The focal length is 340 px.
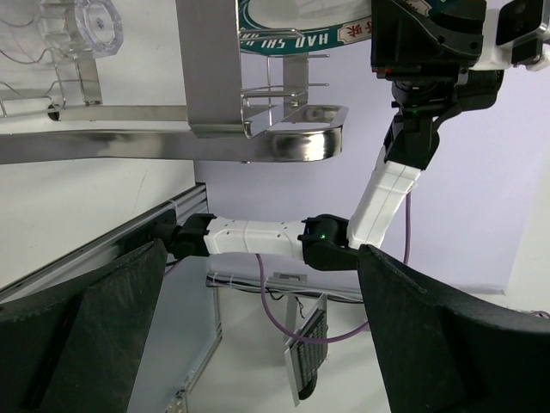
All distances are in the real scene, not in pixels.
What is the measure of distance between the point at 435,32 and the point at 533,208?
0.80m

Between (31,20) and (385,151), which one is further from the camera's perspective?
(385,151)

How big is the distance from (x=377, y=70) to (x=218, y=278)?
83.6cm

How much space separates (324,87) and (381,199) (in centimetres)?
41.3

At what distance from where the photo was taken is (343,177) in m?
0.90

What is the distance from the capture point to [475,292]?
97.1 cm

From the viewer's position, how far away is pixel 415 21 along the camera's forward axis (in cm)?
29.6

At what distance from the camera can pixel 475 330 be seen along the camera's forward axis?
62 mm

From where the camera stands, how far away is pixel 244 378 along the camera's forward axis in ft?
4.29

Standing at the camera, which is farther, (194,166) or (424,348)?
(194,166)

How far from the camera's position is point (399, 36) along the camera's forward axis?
311 mm

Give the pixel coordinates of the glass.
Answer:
[73,30]

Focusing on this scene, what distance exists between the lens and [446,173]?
865 mm

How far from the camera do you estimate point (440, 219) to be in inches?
35.84

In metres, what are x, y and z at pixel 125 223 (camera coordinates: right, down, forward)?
(-0.292, 0.028, 0.657)

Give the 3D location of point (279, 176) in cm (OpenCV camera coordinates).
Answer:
(1.6, -8.8, 93.3)

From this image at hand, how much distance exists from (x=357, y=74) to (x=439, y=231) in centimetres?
47.8

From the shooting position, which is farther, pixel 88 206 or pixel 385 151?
pixel 88 206
